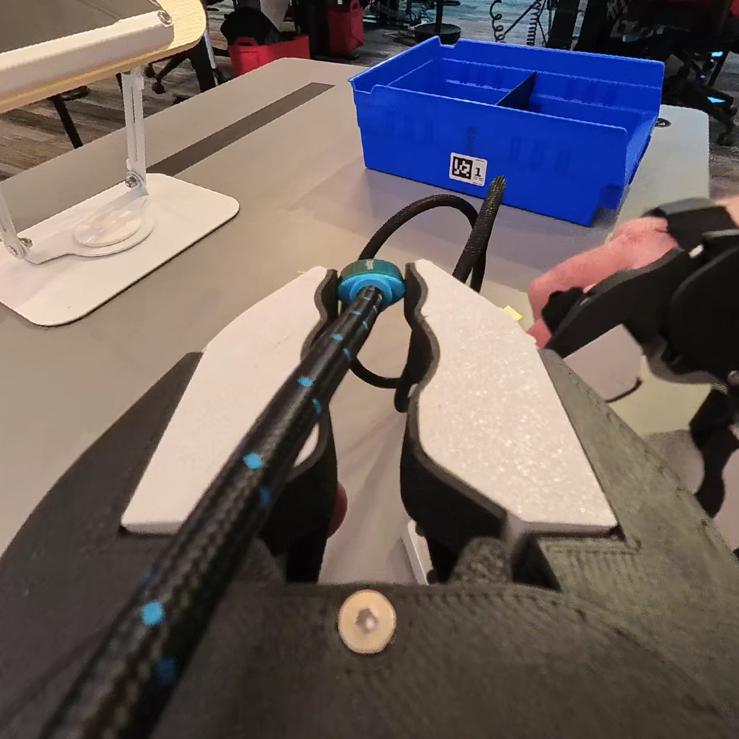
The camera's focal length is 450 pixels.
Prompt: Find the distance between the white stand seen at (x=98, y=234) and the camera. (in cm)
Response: Around 43.0 cm.

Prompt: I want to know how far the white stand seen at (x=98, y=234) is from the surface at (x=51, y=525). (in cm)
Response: Around 45.4 cm.

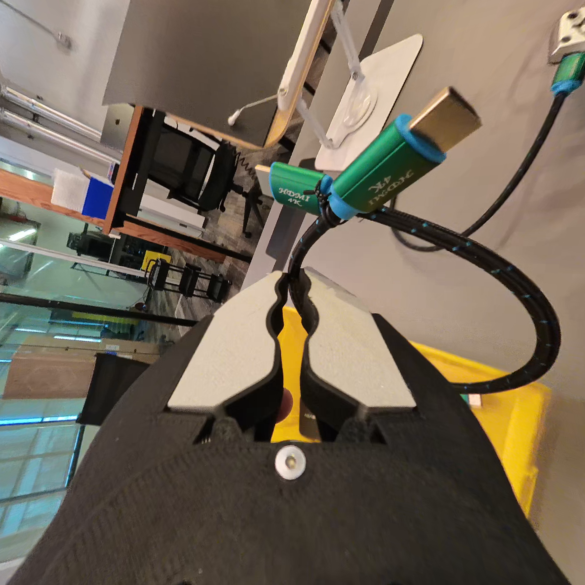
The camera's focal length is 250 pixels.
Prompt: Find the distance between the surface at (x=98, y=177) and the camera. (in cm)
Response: Around 310.7 cm.

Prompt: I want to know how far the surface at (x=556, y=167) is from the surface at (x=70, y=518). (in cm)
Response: Around 38.8 cm.

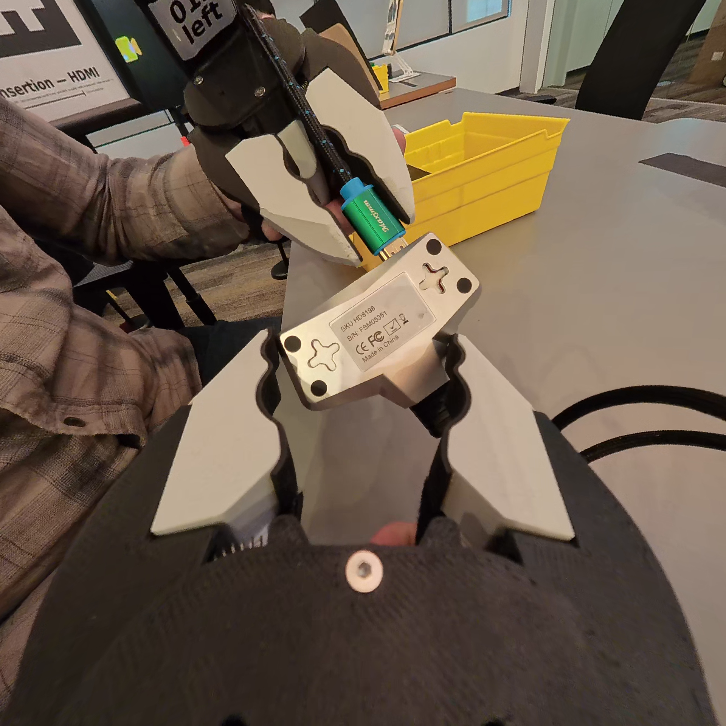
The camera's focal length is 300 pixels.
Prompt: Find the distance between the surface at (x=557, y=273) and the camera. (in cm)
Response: Around 33.6 cm.

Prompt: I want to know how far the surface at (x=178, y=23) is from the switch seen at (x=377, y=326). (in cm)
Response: Around 17.8 cm.

